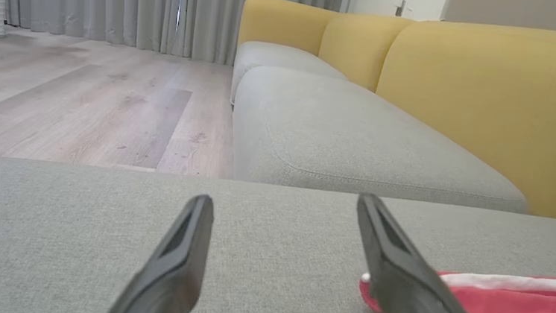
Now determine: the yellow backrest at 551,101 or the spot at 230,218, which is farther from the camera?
the yellow backrest at 551,101
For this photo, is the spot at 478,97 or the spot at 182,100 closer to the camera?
the spot at 478,97
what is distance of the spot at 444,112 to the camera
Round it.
1.13 m
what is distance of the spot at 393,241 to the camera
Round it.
0.09 m
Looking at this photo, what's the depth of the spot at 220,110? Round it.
2.03 m
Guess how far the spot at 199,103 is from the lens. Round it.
2.09 m
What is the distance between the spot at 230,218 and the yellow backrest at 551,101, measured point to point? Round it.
0.78 m
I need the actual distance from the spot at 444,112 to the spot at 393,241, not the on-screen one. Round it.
1.17 m
